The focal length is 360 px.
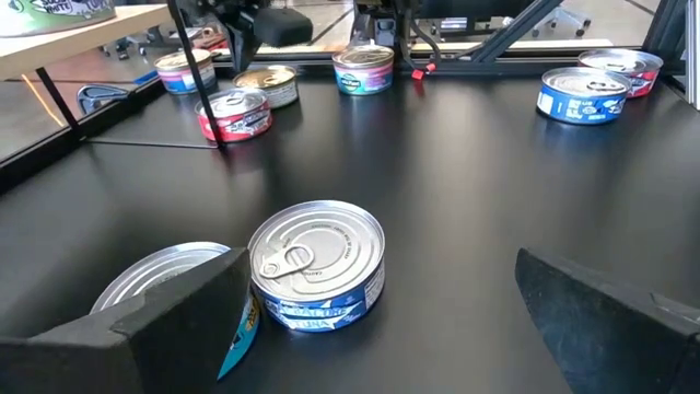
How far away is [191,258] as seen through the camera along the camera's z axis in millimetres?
216

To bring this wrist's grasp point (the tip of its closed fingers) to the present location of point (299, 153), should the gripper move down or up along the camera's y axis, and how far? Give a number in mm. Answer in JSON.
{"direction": "up", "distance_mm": 70}

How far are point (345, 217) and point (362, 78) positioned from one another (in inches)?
11.87

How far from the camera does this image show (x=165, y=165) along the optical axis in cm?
38.9

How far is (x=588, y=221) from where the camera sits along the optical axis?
0.264 m

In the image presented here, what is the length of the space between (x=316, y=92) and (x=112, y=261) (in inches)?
13.70

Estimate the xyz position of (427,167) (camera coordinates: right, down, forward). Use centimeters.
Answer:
(7.1, -3.1, 34.0)

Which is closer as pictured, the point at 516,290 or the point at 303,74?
the point at 516,290

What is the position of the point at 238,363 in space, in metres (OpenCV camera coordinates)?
(-0.064, 0.092, 0.198)

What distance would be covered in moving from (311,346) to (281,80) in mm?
382

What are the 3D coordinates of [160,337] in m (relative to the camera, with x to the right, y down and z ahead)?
(-0.035, 0.025, 0.064)

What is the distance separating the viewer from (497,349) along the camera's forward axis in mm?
190

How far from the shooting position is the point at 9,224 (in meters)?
0.323

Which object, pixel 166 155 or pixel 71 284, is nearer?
pixel 71 284

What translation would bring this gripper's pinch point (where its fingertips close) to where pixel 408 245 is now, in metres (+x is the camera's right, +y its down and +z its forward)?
(0.030, 0.014, 0.150)

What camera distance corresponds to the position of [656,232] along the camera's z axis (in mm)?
249

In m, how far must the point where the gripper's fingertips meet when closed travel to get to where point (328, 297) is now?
0.091

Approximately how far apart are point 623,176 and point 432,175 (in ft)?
0.537

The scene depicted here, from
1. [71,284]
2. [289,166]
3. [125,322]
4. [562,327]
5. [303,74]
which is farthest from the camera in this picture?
[303,74]

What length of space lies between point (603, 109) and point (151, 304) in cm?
44.5

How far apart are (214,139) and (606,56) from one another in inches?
19.73

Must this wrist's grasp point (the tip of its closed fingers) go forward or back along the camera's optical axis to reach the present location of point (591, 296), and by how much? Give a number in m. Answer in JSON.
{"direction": "back", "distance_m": 0.033}

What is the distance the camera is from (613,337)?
72 mm

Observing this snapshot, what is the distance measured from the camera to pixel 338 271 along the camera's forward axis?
0.204 metres

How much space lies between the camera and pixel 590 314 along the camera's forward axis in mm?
78

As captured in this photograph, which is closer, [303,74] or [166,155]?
[166,155]

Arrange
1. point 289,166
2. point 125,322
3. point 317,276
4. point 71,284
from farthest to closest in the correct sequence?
point 289,166 > point 71,284 > point 317,276 > point 125,322
